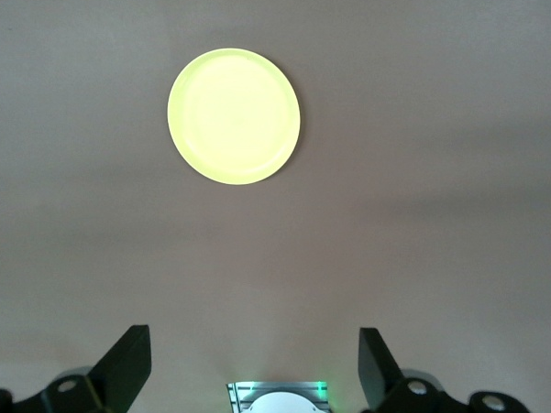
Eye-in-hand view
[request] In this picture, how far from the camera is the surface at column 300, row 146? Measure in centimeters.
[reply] 51.1 cm.
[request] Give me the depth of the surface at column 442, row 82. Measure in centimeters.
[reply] 46.1 cm.
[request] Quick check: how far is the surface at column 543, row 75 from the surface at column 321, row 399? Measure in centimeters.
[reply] 65.0 cm.
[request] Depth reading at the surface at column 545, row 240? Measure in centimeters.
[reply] 52.4 cm.
